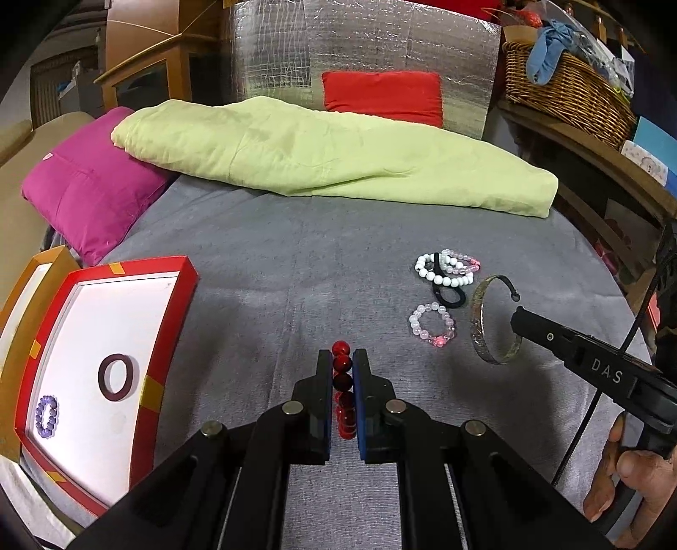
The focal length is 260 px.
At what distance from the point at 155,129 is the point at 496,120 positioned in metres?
1.13

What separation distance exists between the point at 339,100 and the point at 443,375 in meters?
0.89

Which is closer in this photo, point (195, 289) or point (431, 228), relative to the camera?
point (195, 289)

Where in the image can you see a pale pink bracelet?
(460,263)

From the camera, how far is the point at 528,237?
36.0 centimetres

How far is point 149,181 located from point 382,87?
0.75m

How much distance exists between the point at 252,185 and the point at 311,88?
2.163 feet

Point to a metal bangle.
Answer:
(478, 325)

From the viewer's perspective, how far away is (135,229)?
0.34 m

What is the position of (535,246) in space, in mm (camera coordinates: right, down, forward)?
(335, -74, 343)

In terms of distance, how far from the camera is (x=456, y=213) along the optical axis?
1.269 ft

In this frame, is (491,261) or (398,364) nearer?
(398,364)

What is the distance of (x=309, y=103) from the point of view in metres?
0.77

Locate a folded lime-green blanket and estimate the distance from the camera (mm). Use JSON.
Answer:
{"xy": [329, 156], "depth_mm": 380}

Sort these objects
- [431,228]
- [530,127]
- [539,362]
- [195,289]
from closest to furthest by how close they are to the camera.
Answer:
[539,362], [195,289], [431,228], [530,127]

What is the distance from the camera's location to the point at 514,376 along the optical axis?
19.2 centimetres

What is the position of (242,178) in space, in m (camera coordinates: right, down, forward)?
(-0.155, -0.182, 0.373)

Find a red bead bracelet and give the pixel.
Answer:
(343, 380)

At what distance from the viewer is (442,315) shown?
0.781ft

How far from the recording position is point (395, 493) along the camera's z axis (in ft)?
0.45

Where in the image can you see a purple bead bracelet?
[46,416]

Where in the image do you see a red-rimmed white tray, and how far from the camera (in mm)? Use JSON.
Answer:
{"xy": [169, 338], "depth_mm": 191}

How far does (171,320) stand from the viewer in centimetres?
19.7
